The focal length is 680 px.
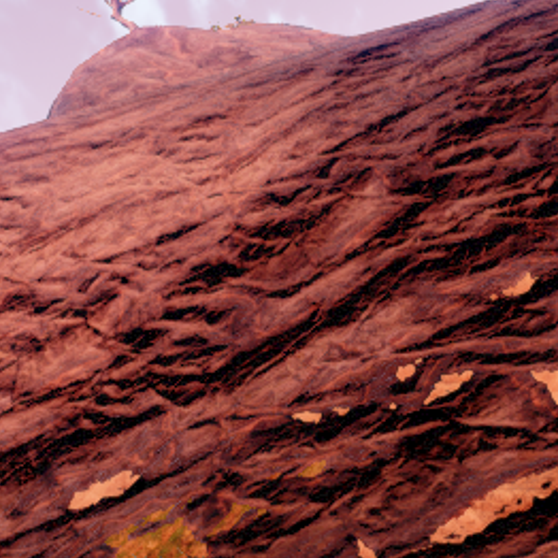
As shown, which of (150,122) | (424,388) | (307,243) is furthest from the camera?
(150,122)

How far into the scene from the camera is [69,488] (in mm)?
4920

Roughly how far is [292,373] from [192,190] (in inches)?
183

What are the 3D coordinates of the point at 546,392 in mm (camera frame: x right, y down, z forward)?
(1286, 528, 3282)

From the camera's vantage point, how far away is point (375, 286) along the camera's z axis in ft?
17.8

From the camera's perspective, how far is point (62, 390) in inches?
251

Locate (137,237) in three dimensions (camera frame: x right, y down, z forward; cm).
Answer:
(-172, -56, 855)

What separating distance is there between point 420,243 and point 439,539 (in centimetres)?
323

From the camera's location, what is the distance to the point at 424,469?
3232 millimetres

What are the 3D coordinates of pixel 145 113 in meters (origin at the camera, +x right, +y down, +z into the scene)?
(-2.46, -3.14, 12.64)

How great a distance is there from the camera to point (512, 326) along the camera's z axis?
4019mm

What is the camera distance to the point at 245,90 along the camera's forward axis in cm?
1147

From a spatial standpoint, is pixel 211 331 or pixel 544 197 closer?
pixel 544 197

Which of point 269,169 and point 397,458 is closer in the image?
point 397,458

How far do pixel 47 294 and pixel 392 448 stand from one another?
5681 millimetres

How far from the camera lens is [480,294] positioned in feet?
14.8

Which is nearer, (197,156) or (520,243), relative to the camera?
(520,243)

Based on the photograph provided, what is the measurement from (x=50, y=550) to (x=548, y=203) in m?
4.07

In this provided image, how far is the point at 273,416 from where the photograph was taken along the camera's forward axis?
14.7 feet

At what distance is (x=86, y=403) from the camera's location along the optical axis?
603cm

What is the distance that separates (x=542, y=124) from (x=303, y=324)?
296 cm

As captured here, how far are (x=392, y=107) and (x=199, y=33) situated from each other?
70.9 ft

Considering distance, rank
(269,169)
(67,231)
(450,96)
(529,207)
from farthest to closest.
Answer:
(67,231) > (269,169) > (450,96) > (529,207)
